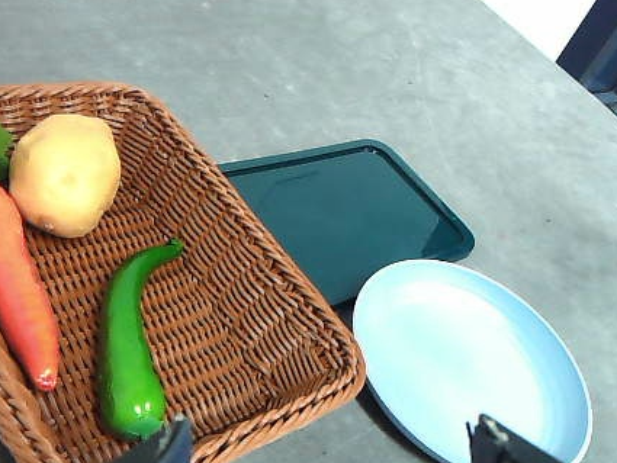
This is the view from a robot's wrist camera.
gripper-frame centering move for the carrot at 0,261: 7.1 inches to the left and 1.3 inches down
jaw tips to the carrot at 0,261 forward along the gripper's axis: 9.1 inches
